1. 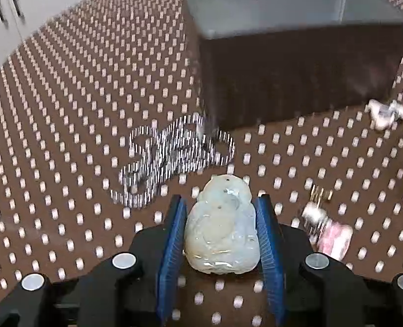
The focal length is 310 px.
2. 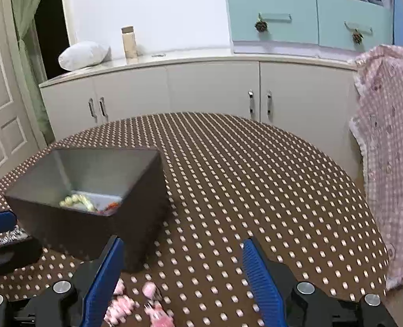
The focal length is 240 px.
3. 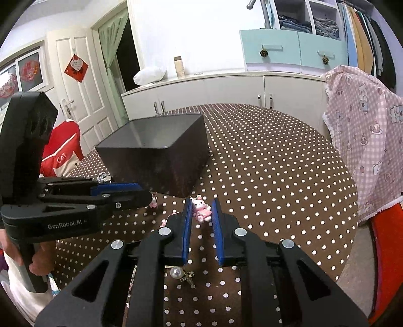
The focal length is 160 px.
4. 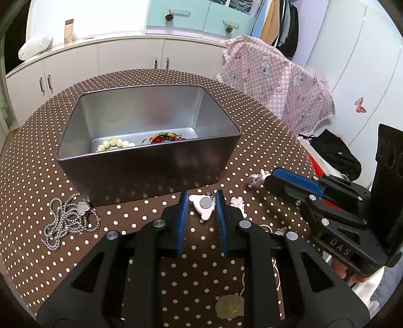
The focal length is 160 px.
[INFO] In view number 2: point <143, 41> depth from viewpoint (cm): 132.1
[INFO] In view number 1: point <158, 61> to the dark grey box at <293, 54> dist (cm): 12.8
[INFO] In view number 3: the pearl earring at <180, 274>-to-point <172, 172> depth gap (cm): 5.5
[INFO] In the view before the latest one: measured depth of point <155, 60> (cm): 130.4
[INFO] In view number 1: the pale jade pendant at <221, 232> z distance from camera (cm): 11.5
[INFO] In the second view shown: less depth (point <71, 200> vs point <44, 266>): point <44, 266>
